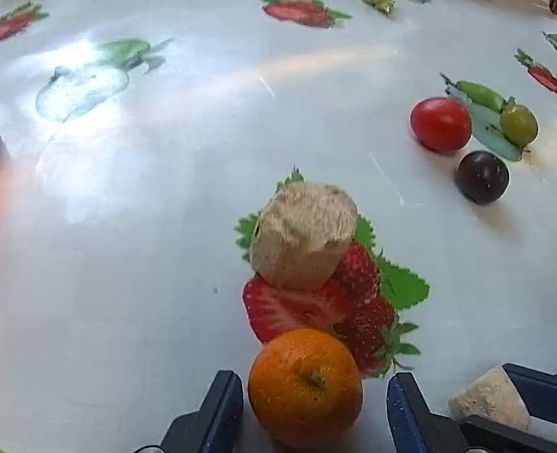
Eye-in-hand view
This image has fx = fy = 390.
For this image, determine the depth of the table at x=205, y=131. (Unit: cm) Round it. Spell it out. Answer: nineteen centimetres
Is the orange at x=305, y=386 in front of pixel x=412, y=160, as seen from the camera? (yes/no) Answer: yes
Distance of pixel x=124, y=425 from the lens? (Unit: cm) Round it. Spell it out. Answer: eleven centimetres
